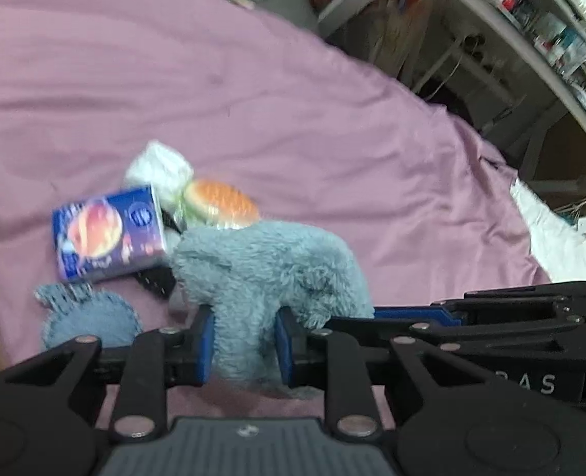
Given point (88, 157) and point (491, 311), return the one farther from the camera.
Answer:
point (88, 157)
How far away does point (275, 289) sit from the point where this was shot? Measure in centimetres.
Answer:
~15.2 cm
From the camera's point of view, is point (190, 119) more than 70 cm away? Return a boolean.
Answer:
false
